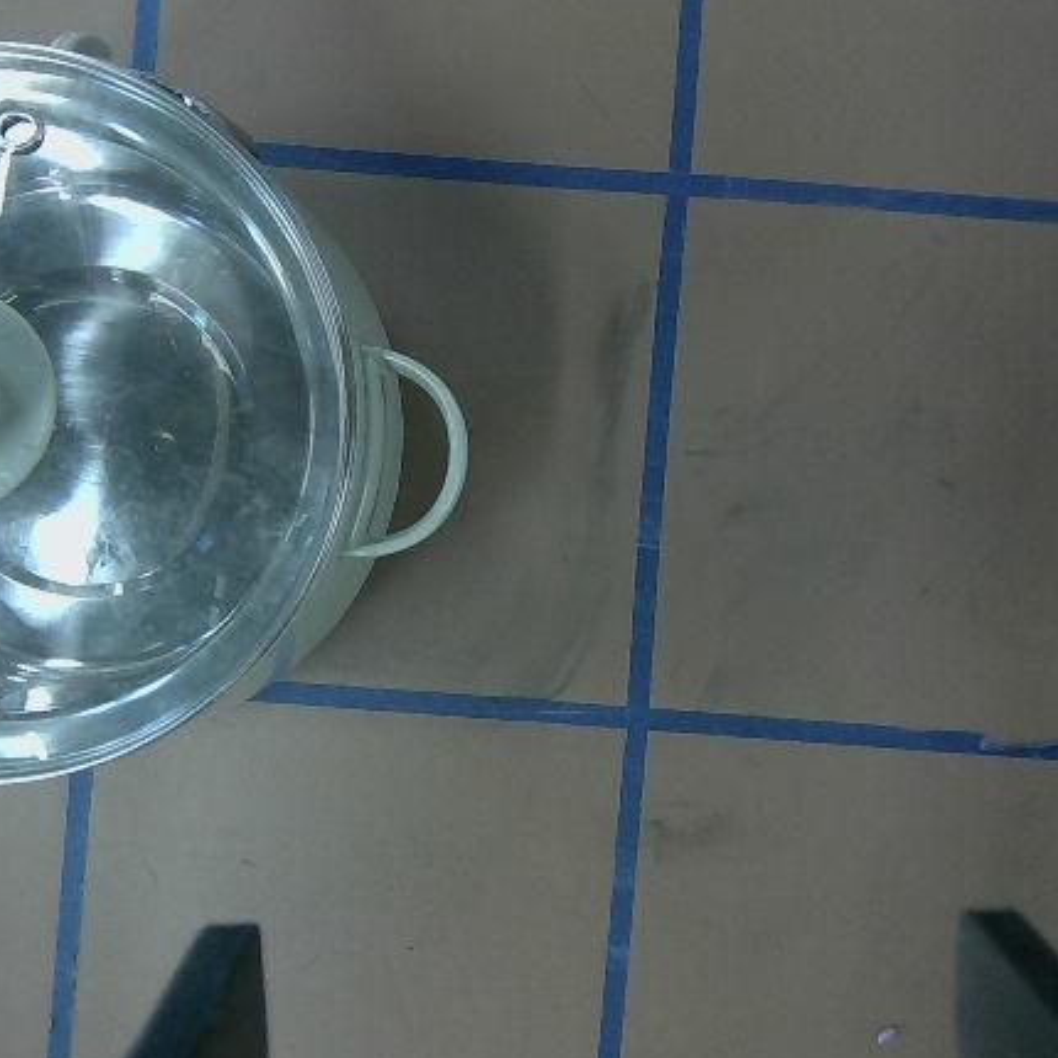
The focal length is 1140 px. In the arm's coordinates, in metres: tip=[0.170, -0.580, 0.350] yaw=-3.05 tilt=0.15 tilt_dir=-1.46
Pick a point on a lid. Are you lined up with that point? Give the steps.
Lid: at (38, 392)
Going straight down, the gripper lands at: (550, 698)
Offset right in the picture ≈ -0.154 m
Offset up in the picture ≈ 0.110 m
Picture right, in the arm's axes = (cos(yaw), sin(yaw)) = (cos(-3.05), sin(-3.05)) = (-0.996, -0.091)
Picture up, in the arm's axes = (-sin(yaw), cos(yaw)) = (0.091, -0.996)
Move = offset right × picture right + offset up × picture up = -0.154 × (-0.996, -0.091) + 0.110 × (0.091, -0.996) = (0.163, -0.096) m
Goal = tip + move = (0.170, -0.580) + (0.163, -0.096) = (0.333, -0.676) m
Distance to move = √(0.163² + (-0.096)²) = 0.189 m
Lined up (within 0.02 m)? 0.189 ≥ 0.02, so no
